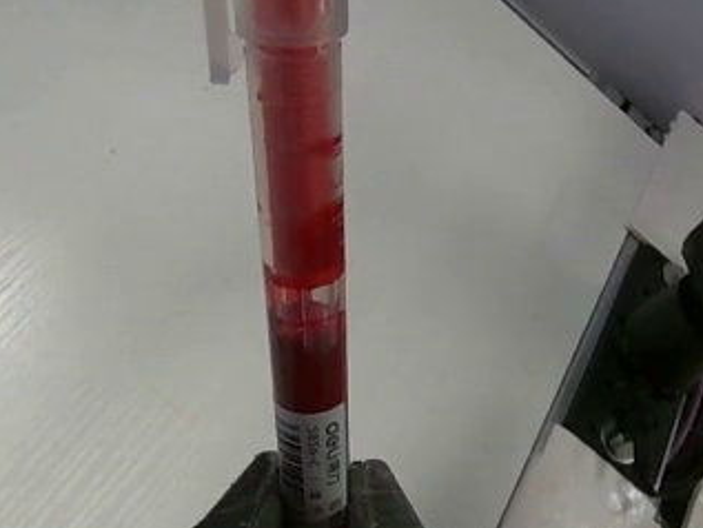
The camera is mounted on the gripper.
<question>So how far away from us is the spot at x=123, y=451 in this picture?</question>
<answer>38.3 cm.</answer>
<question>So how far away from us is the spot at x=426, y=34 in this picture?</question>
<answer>67.1 cm.</answer>
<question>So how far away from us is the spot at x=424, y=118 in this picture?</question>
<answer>61.7 cm.</answer>
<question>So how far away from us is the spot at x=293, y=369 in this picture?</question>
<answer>11.4 cm.</answer>
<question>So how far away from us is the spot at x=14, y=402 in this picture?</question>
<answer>37.2 cm.</answer>
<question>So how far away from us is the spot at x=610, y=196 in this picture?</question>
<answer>68.1 cm.</answer>
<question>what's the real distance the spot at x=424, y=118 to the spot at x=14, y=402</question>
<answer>35.2 cm.</answer>
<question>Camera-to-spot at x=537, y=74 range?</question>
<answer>72.0 cm.</answer>
